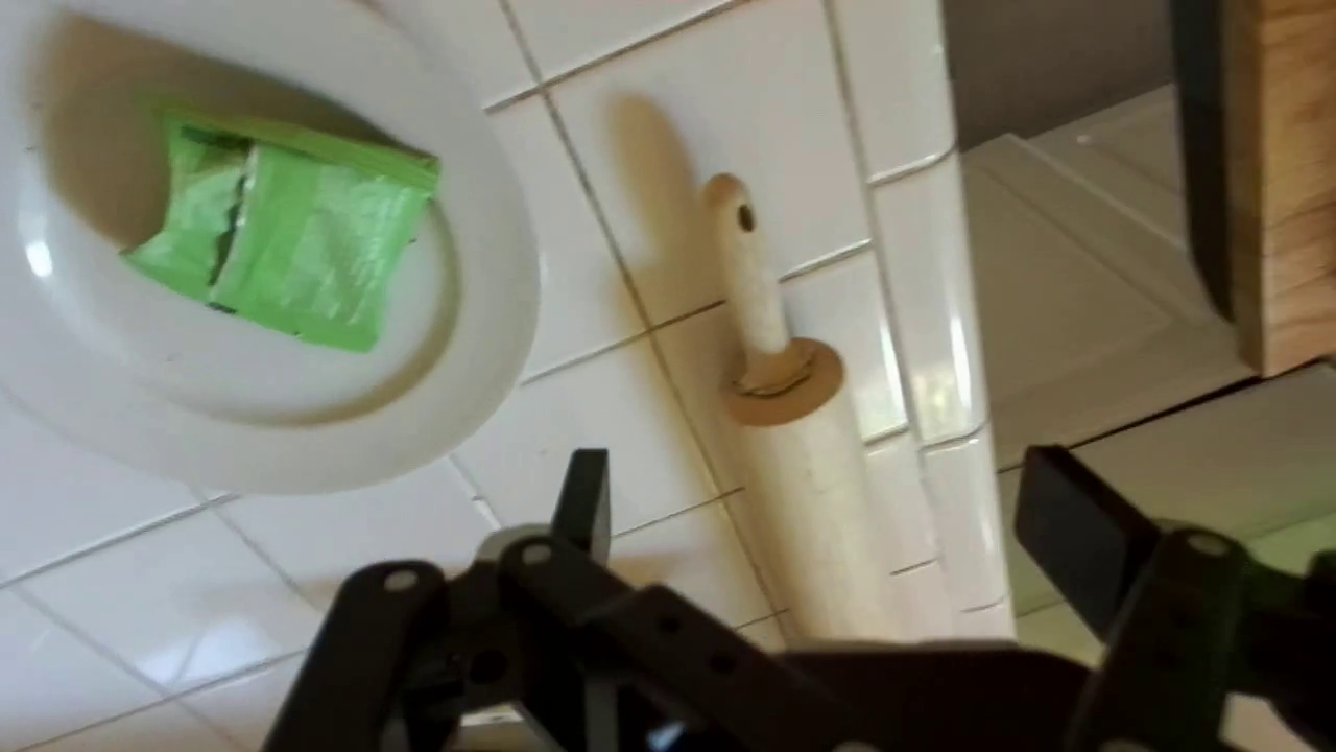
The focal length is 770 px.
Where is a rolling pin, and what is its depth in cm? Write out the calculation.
Pixel: (786, 390)
Edges: (733, 423), (851, 398)
Span in the image = sqrt((851 - 733)^2 + (423 - 398)^2) = 121 px
True span: about 5.2 cm
Depth = focal length * true span / span in the image = 770 * 5.2 / 121 = 33.1 cm
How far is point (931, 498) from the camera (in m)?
0.420
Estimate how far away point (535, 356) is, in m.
0.338
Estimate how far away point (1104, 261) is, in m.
0.896
